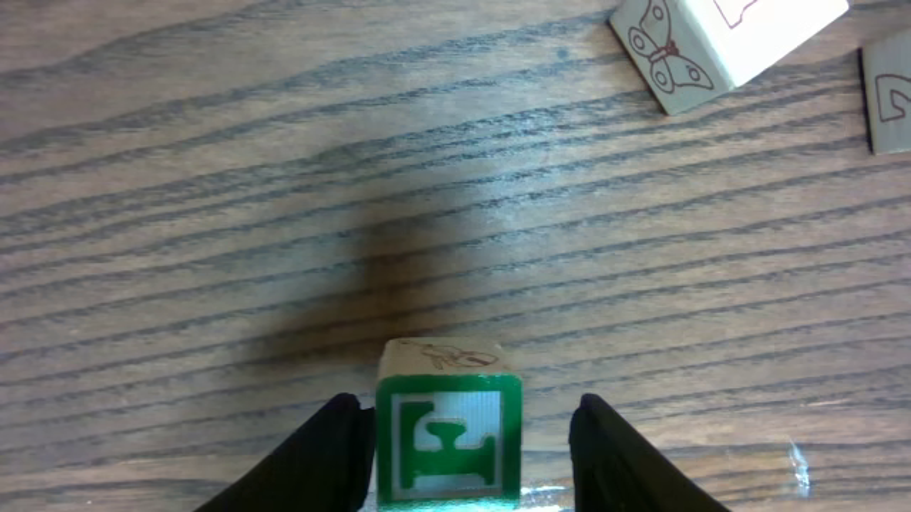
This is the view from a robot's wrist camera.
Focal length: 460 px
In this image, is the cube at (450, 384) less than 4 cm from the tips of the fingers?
Yes

